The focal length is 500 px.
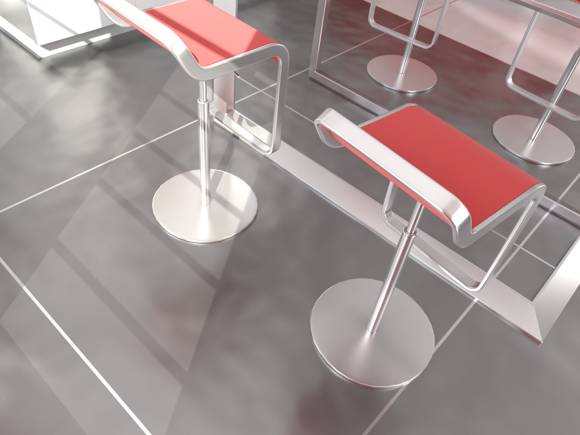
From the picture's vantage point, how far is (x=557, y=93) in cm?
241

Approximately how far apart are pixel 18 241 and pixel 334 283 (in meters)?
1.15

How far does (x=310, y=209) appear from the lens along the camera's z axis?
2.08 metres

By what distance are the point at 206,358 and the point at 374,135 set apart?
2.83ft

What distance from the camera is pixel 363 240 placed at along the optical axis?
1989 mm

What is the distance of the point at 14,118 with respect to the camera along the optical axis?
2.31 meters

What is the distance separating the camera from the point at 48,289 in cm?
168

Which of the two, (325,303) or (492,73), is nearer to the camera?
(325,303)

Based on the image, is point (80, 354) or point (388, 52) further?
point (388, 52)

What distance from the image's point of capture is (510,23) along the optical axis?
3686 mm

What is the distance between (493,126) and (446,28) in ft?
3.93

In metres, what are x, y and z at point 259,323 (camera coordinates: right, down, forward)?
(-0.10, 0.35, 1.67)

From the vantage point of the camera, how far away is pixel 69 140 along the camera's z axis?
7.36 ft

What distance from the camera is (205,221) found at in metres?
1.96

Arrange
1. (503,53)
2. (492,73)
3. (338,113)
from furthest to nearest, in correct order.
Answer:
1. (503,53)
2. (492,73)
3. (338,113)

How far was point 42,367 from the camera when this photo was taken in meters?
1.49

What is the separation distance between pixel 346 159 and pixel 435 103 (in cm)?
78

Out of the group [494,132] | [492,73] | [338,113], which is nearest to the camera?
[338,113]

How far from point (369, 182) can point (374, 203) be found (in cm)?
19

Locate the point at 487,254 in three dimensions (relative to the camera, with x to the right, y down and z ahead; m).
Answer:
(0.79, 0.15, 2.00)

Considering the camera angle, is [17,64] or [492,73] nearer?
[17,64]

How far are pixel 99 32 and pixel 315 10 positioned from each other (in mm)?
1467

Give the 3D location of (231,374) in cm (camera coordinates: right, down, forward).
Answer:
(-18, 48, 153)
